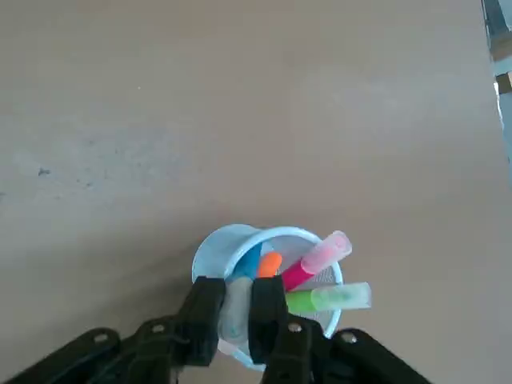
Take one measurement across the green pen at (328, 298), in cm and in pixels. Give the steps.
True span ≈ 1.5 cm
Edges: (327, 286), (330, 310)
Span in the image = √((330 - 327)² + (310 - 286)²) = 24 px
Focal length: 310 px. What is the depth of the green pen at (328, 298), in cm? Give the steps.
Distance from the camera = focal length · true span / span in the image = 310 · 1.5 / 24 = 19.4 cm
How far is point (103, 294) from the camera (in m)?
0.24
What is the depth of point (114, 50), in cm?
24.8
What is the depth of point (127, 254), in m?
0.25
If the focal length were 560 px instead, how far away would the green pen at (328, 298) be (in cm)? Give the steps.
Distance from the camera = focal length · true span / span in the image = 560 · 1.5 / 24 = 35.0 cm
